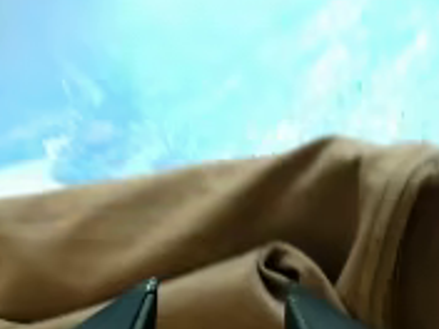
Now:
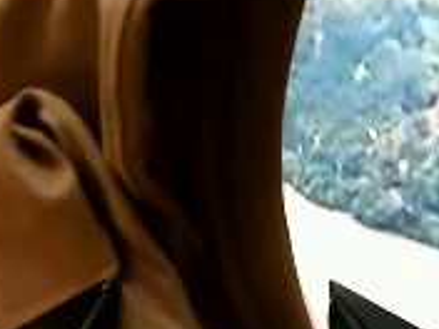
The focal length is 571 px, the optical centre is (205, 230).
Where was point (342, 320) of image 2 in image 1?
on the gripper
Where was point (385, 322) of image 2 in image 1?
on the gripper
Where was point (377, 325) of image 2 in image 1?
on the gripper
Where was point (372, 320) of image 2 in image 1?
on the gripper
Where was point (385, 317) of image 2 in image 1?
on the gripper
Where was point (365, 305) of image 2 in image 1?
on the gripper
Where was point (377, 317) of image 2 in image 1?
on the gripper
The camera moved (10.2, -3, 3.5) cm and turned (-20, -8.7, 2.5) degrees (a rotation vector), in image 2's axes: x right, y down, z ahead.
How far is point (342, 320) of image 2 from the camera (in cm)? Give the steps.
Same point in image 1: it moves with the camera, so can't triangulate
Estimated depth ≈ 14.7 cm
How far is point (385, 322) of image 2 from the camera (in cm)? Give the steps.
Same point in image 1: it moves with the camera, so can't triangulate
Estimated depth ≈ 13.3 cm
